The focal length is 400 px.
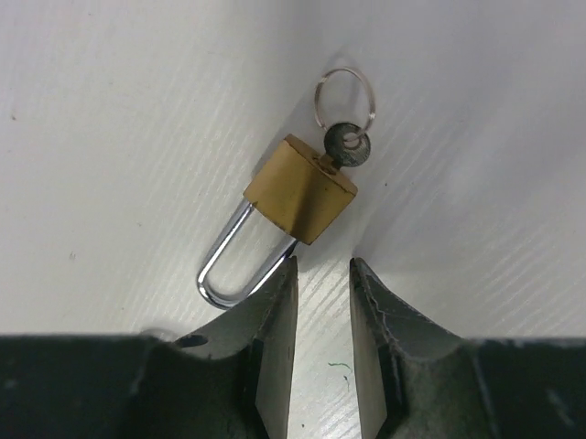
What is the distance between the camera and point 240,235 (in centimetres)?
15.6

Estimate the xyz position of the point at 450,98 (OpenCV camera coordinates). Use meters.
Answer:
(0.050, -0.038, 0.120)

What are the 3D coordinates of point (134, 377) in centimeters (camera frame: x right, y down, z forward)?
(-1.3, 1.3, 3.4)

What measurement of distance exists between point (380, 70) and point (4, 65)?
5.19 inches

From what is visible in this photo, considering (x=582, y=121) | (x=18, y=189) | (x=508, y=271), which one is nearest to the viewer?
(x=582, y=121)

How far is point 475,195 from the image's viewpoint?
0.13 meters

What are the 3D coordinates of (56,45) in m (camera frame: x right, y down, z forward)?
(-0.080, -0.059, 0.141)

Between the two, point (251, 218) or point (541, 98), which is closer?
point (541, 98)

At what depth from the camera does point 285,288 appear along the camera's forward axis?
0.364ft

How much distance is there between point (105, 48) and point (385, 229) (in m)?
0.11

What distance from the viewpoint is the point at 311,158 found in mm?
129

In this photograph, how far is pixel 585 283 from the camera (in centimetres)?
13.4

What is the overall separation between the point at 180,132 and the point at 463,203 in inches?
4.03

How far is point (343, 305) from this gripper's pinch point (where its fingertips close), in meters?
0.02

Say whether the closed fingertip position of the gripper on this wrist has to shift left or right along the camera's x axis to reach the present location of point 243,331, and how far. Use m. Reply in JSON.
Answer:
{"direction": "left", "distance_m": 0.021}

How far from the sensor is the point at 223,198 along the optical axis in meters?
0.15

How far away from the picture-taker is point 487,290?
0.469ft

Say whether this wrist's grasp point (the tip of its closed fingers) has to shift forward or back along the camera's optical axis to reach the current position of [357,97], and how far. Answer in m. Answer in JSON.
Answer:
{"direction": "back", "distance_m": 0.023}

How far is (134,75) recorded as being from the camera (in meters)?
0.14

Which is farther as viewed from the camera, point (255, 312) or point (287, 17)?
point (287, 17)

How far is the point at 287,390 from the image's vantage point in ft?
0.36

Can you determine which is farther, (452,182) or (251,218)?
(251,218)

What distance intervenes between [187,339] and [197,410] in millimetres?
30

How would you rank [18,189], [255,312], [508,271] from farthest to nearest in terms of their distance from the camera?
[18,189] > [508,271] > [255,312]

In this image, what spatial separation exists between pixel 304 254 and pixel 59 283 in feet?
0.38

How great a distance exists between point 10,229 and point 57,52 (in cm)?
8.1

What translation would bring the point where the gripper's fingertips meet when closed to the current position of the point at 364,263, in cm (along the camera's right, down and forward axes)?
(1.4, -0.2, -1.4)
